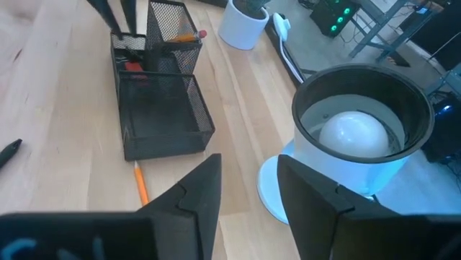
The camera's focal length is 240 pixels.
<question>If the gripper moves right in the camera's view, relative to the pencil near (138, 173) is it heading toward it or away from it?</question>
<answer>away from it</answer>
<question>To crop the black pen near (11, 148) out of this picture while leaving the pencil near (138, 173) in, which edge, right or left, should the crop come from?</question>
<answer>left</answer>
<question>Would at least one of these be false in the camera view: 'the black pen near (11, 148) is right of the gripper', 'the gripper is left of the black pen near (11, 148)'?</question>
<answer>yes</answer>
